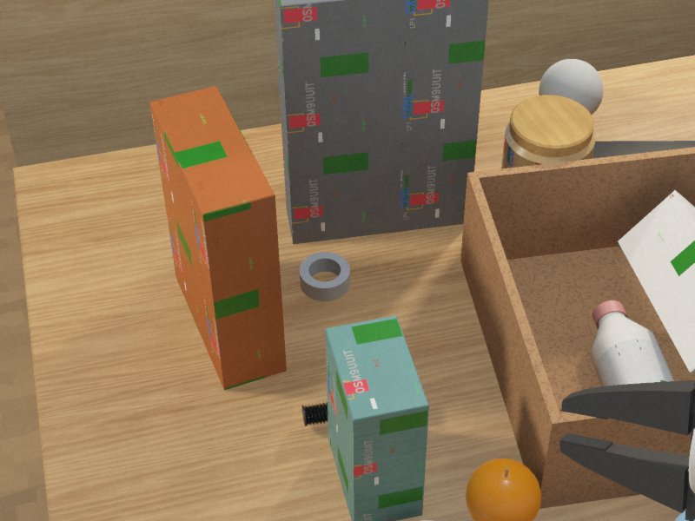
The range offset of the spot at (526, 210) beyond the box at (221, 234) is 20.3 centimeters.
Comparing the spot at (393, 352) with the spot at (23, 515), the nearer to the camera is the spot at (393, 352).
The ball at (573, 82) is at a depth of 139.6 centimeters.
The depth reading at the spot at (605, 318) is 118.2 centimeters.
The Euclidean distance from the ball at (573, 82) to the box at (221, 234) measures 52.6 centimeters.
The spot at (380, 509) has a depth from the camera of 106.3 centimeters.
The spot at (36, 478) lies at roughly 211.0 centimeters from the camera.
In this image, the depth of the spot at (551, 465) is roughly 104.5 centimeters.
